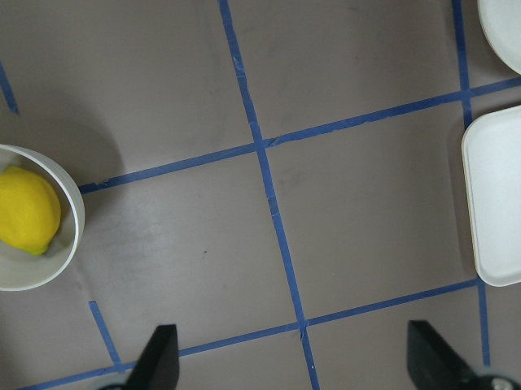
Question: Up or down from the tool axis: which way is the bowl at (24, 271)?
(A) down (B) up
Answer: A

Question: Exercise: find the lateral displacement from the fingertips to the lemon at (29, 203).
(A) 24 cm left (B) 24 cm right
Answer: A

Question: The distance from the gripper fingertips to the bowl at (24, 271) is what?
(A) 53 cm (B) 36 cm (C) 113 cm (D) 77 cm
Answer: B

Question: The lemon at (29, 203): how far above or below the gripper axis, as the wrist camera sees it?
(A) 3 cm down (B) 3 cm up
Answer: B

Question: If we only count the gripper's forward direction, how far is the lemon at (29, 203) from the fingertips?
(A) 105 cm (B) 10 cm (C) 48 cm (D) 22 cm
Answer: D

